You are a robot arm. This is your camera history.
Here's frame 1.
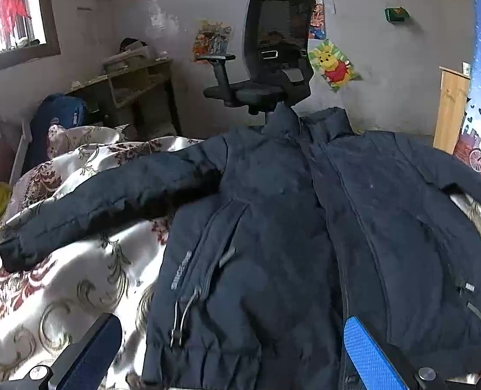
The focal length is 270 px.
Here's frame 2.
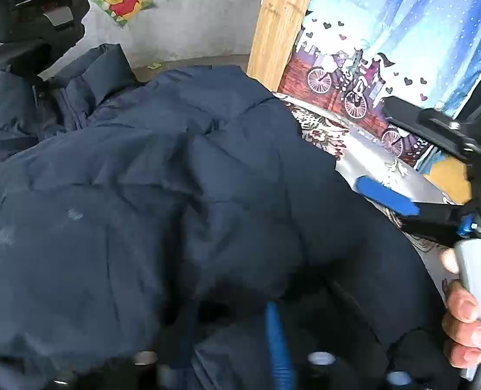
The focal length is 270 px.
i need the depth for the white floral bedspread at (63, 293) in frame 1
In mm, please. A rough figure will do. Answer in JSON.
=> {"estimate_mm": 238}
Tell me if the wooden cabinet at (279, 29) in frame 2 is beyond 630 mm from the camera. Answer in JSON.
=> {"estimate": true}
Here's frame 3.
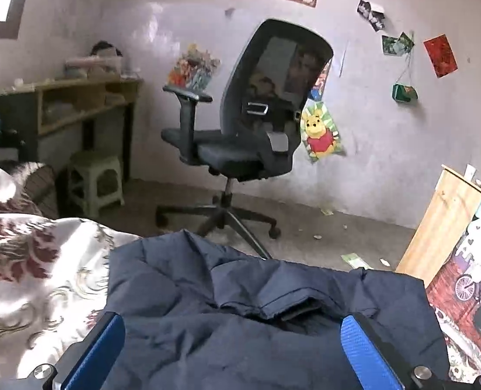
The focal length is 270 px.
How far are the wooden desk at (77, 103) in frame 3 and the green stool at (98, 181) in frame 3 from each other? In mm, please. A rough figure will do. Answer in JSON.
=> {"estimate_mm": 531}
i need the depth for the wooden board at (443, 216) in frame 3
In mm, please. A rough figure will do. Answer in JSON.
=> {"estimate_mm": 1098}
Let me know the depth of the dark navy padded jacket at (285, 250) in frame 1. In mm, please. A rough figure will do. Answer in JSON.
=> {"estimate_mm": 291}
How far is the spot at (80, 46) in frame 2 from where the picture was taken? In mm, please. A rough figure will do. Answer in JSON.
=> {"estimate_mm": 1256}
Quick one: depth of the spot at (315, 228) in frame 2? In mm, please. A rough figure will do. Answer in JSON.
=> {"estimate_mm": 235}
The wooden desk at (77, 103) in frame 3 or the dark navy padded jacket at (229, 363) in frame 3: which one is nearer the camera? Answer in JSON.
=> {"estimate": "dark navy padded jacket"}
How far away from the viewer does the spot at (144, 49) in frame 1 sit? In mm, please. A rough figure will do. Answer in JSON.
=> {"estimate_mm": 1576}
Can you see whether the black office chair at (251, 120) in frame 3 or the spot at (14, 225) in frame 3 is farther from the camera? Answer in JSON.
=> {"estimate": "black office chair at (251, 120) in frame 3"}
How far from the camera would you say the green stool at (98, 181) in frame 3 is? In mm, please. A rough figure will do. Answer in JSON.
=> {"estimate_mm": 1265}
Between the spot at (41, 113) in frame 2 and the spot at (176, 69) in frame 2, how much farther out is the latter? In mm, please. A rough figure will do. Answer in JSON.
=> {"estimate_mm": 78}
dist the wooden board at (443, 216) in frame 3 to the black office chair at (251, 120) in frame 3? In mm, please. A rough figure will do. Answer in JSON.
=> {"estimate_mm": 1089}
